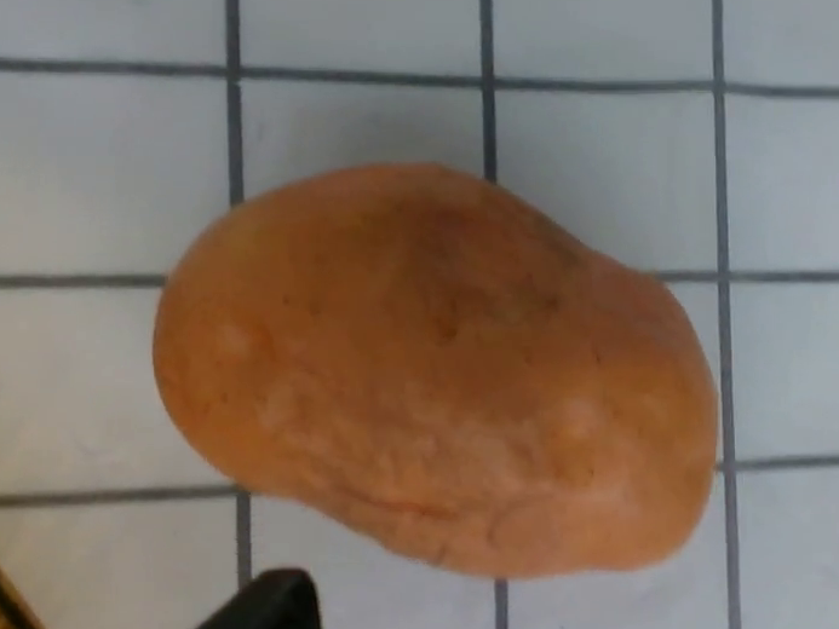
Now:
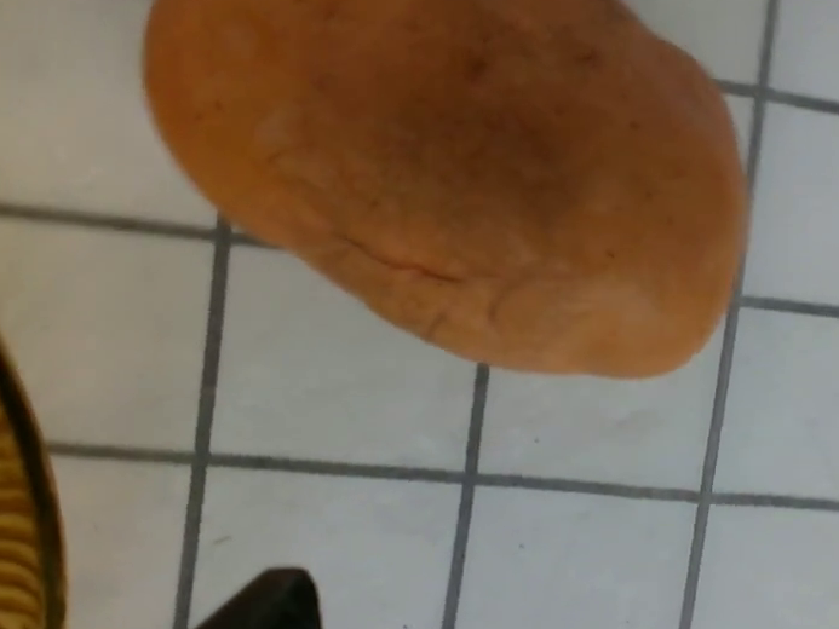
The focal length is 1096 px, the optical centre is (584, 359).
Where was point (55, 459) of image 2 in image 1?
out of view
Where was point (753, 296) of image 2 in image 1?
[748, 460]
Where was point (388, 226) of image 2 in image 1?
[385, 481]
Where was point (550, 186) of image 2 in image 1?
[526, 423]
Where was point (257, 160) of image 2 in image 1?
[261, 439]
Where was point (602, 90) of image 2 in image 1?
[562, 326]
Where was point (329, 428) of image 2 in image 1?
out of view
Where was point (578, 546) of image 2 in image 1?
out of view
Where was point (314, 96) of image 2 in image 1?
[303, 379]
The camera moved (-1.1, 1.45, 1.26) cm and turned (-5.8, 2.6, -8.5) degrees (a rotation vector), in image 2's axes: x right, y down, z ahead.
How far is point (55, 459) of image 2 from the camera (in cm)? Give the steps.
In image 1: out of view, so can't triangulate
Depth by eye ≈ 18.4 cm
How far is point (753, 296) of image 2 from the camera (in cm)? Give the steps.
In image 1: (748, 460)
Lens distortion: small
Without the rotation = (748, 460) rotated by (5.8, -2.6, 8.5) degrees = (689, 368)
Parallax in y = 368 − 296 = 72 px
Pixels from centre = 368 − 359 = 9 px
Depth = (focal length × move down − pixels from centre × move ahead) / parallax = (1096 × 1.45 − 9 × 1.26) / 72 = (1589.2 − 11.34) / 72 = 1577.86 / 72 = 21.9 cm
